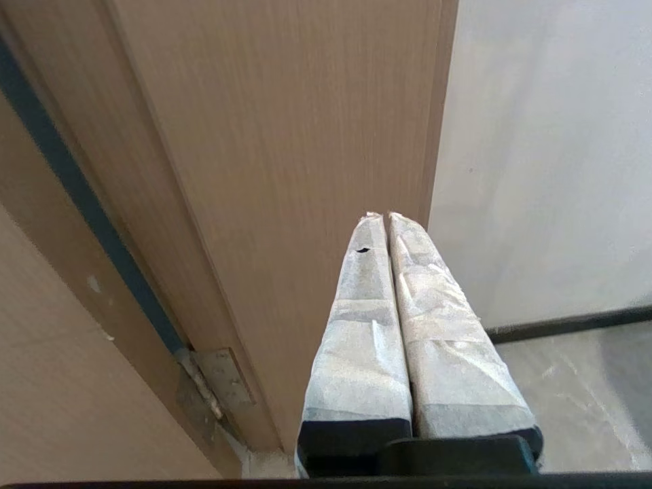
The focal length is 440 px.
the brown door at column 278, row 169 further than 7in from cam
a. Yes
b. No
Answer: a. Yes
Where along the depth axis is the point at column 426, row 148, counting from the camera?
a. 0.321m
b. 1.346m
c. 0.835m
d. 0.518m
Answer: a. 0.321m
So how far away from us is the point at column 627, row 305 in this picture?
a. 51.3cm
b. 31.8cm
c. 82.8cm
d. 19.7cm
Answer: c. 82.8cm
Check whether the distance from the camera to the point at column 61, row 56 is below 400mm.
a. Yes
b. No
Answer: a. Yes
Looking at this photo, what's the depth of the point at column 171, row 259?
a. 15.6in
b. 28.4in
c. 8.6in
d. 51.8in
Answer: a. 15.6in
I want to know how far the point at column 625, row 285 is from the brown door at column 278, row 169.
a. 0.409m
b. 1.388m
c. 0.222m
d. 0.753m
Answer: d. 0.753m
